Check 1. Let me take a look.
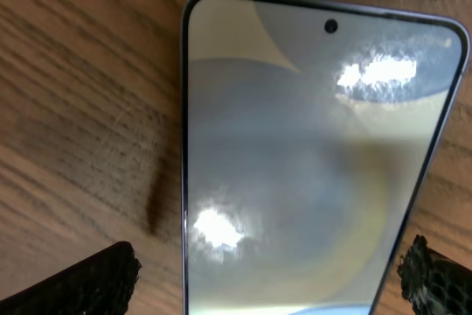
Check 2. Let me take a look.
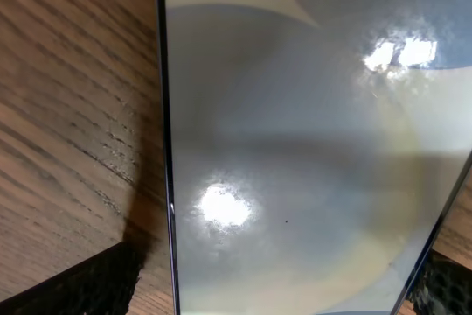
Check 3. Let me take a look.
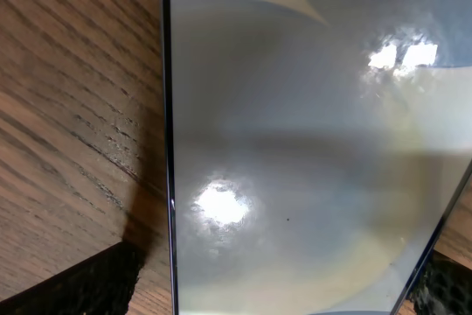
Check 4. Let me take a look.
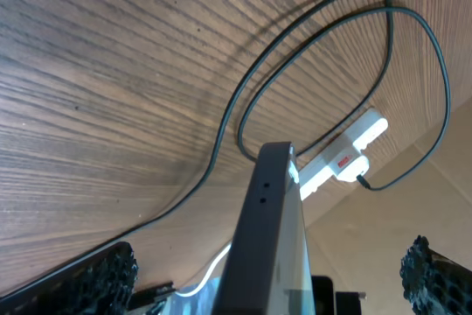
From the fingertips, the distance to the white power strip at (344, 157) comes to 32.6 centimeters.
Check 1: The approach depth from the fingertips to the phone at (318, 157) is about 1.0 centimeters.
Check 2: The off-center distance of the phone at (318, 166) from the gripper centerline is 1.3 centimeters right.
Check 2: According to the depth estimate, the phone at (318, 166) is 8.0 centimeters from the camera.
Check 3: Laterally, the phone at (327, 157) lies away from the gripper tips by 1.5 centimeters right.
